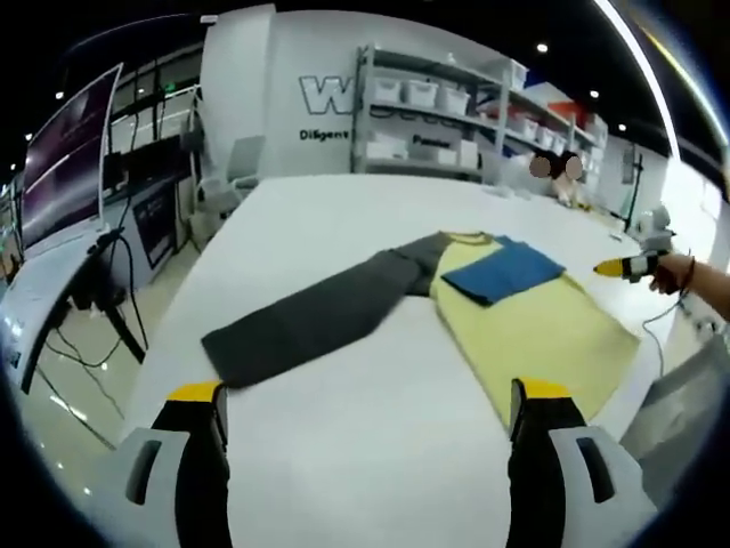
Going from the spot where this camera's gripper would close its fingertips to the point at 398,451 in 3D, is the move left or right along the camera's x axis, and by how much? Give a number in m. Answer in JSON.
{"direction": "right", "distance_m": 0.024}

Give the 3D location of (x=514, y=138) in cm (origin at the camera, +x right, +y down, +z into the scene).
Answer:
(200.6, -187.0, 254.3)

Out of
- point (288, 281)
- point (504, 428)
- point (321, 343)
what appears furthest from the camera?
point (288, 281)

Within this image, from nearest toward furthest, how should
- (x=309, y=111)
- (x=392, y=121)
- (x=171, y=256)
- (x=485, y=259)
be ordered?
1. (x=485, y=259)
2. (x=171, y=256)
3. (x=309, y=111)
4. (x=392, y=121)

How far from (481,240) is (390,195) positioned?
14.37 inches

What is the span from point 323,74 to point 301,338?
2.767 meters

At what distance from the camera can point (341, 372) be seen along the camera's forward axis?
8.34 inches

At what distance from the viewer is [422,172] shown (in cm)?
259.1

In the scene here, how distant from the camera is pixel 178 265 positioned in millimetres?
1675

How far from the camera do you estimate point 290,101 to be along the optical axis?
1968 millimetres

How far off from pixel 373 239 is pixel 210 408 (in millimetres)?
408

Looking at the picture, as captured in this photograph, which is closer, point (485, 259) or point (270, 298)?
point (270, 298)

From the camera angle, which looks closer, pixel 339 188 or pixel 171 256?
pixel 339 188

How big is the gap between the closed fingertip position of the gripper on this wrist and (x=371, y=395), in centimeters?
8.9

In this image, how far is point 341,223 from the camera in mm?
516

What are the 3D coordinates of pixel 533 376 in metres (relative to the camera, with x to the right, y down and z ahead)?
(0.177, 0.112, 0.203)

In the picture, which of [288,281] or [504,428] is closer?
[504,428]

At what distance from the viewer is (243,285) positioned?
0.309 meters

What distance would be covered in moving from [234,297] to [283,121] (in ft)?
8.289

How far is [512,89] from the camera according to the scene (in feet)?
5.874

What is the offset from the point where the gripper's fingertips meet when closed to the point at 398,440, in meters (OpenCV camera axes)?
(0.025, 0.081, 0.033)

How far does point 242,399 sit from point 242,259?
258 millimetres

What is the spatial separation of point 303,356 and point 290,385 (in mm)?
34

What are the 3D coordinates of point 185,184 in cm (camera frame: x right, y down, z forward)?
(-173.2, -83.3, 166.4)

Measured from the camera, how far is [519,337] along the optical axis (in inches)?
9.98

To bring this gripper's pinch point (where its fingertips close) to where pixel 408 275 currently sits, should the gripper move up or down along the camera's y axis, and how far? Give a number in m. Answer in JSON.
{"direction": "up", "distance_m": 0.047}

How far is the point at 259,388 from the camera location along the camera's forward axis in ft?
0.610
